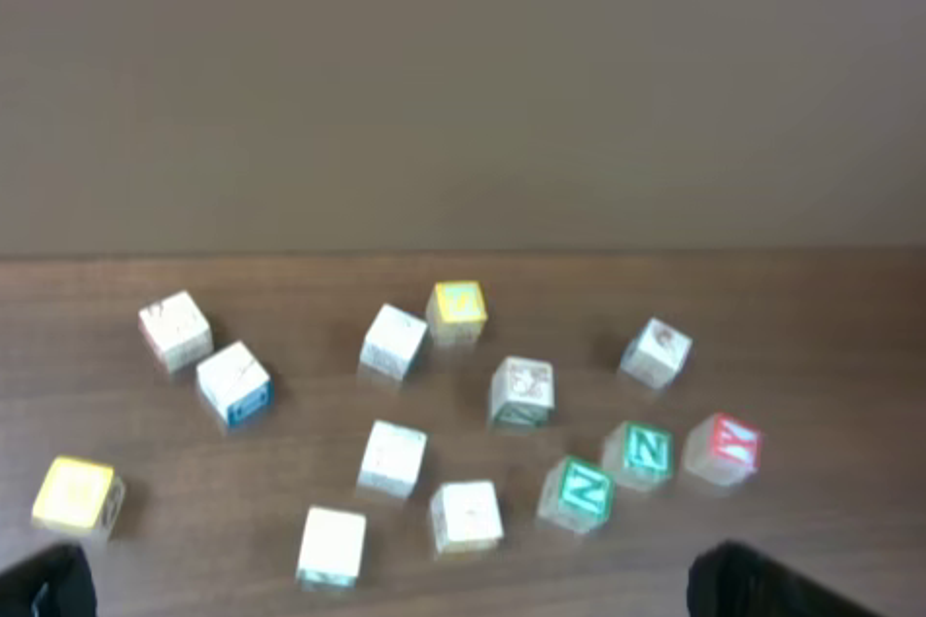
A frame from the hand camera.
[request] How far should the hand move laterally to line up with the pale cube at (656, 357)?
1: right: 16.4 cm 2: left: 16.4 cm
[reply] 1
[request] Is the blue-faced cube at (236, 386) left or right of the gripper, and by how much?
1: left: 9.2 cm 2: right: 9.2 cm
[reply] 1
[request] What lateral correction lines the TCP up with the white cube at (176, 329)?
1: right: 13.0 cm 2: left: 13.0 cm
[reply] 2
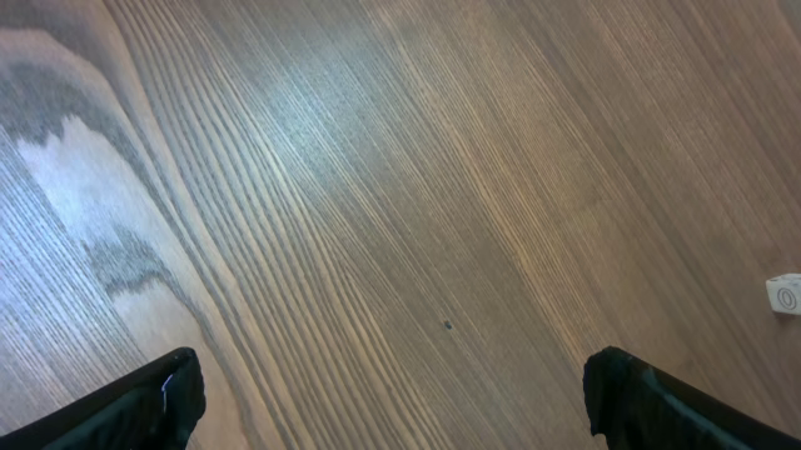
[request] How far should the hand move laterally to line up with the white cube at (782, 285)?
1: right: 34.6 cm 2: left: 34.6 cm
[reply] 1
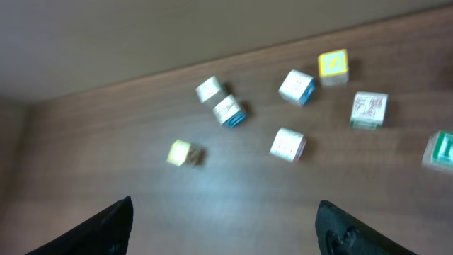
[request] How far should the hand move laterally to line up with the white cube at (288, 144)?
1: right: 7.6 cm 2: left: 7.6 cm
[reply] 1
